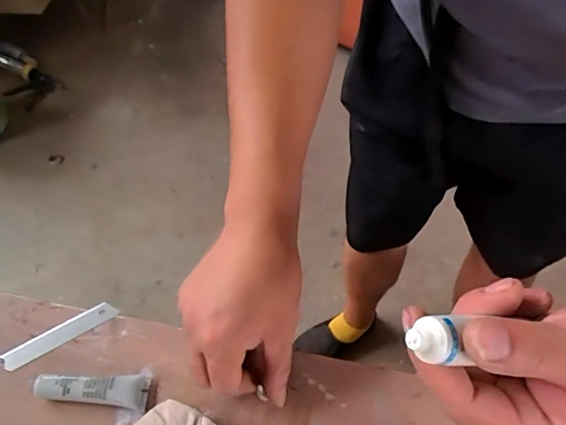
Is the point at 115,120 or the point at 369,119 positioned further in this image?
the point at 115,120

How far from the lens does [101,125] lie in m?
1.478

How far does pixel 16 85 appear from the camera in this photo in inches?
58.27

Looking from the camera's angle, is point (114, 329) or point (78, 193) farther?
point (78, 193)

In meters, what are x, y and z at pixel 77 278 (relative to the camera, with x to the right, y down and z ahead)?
(-0.530, 0.170, 1.226)

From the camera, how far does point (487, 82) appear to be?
45.8 centimetres

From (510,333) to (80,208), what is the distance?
1.318 metres

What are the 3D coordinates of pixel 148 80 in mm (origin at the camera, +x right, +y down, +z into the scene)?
(-453, -445, 1598)

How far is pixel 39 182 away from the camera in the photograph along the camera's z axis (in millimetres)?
1364

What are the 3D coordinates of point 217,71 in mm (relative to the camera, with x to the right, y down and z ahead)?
(-227, -487, 1640)

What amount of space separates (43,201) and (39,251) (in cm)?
15.2

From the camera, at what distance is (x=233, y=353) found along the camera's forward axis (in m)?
0.330

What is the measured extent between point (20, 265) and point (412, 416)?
46.52 inches

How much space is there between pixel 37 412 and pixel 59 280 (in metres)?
0.928

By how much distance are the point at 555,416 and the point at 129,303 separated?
1115mm

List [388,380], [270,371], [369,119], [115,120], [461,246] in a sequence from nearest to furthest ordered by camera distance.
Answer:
[270,371] < [388,380] < [369,119] < [461,246] < [115,120]

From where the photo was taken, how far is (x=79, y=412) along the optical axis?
1.224 feet

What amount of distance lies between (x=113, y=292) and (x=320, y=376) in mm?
945

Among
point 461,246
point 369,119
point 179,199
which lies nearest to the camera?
point 369,119

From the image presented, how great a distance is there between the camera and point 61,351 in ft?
1.327

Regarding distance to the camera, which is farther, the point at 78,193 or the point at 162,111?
the point at 162,111

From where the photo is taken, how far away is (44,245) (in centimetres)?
127.8

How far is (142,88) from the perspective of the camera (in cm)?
155.6
